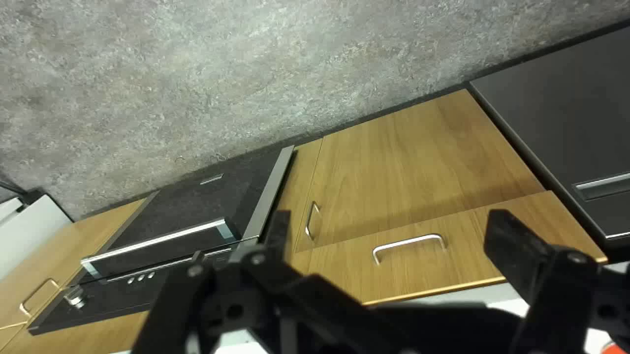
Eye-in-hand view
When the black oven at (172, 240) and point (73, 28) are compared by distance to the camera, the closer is the black oven at (172, 240).
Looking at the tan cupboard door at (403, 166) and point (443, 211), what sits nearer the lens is point (443, 211).
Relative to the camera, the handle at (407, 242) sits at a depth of 0.555 meters.
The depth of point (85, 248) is 1.186 meters.
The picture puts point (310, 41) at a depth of 1.153 meters.
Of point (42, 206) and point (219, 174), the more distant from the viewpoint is point (42, 206).
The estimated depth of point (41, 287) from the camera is 1.018 meters.
